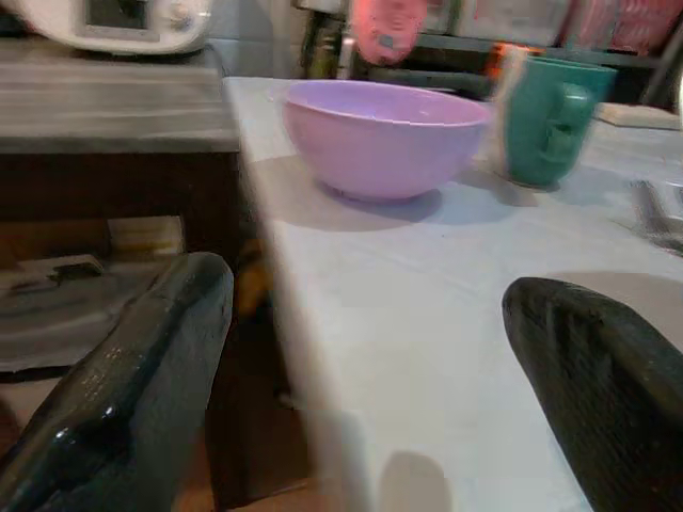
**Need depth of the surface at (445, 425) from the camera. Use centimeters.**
14.6cm

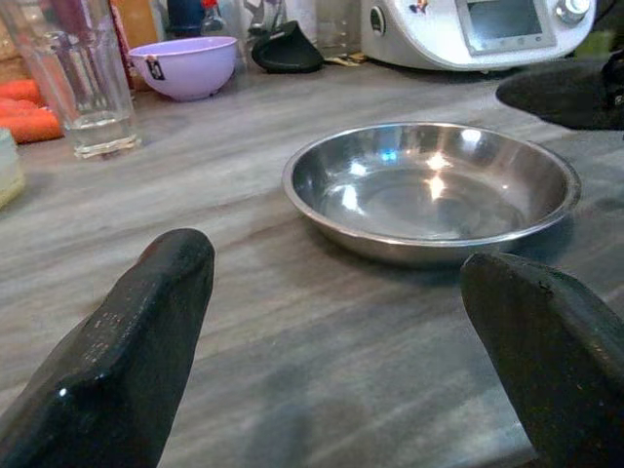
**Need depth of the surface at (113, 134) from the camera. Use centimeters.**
35.1cm

